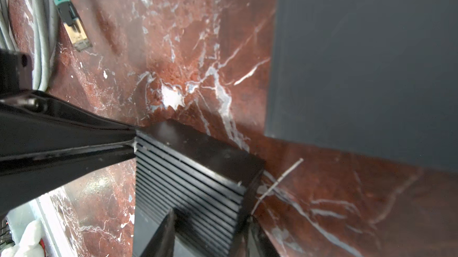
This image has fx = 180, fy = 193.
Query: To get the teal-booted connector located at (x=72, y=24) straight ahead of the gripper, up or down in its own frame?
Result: Up
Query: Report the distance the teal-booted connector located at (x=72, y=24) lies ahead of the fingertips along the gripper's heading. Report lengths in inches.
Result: About 3.5 inches
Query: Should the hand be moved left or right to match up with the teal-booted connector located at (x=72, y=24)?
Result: Left
